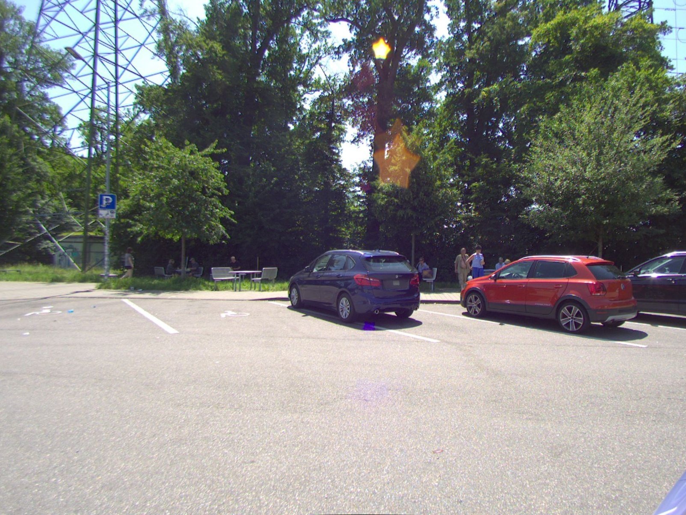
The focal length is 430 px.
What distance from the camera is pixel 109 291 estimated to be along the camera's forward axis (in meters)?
15.9

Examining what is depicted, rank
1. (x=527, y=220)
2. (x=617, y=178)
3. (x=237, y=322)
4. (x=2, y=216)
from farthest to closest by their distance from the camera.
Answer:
(x=2, y=216) > (x=527, y=220) > (x=617, y=178) > (x=237, y=322)

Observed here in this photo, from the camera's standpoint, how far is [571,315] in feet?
26.5

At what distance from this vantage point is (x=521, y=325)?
344 inches

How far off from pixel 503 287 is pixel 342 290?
364 centimetres

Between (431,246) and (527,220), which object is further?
(431,246)

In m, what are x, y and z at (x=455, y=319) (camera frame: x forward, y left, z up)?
(9.61, -2.58, -1.37)

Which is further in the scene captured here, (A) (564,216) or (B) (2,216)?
(B) (2,216)

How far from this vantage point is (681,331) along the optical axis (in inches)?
316

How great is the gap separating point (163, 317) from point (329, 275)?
150 inches

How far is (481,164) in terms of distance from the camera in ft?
80.6

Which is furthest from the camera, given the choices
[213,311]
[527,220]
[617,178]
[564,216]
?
[527,220]

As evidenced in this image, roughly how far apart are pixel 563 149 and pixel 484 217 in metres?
5.46

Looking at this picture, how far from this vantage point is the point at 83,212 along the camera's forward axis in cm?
3367

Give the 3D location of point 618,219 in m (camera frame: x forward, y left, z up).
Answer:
(15.56, -10.40, 1.37)

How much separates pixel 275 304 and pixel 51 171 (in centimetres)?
5670

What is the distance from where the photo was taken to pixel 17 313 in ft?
34.8

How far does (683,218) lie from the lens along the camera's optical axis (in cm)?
1966

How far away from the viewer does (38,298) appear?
13.8 meters

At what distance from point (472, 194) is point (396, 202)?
923cm

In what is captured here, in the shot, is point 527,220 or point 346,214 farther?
point 346,214

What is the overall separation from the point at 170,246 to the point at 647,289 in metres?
30.5

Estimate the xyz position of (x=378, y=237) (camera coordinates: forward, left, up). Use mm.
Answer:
(29807, -2551, 1331)
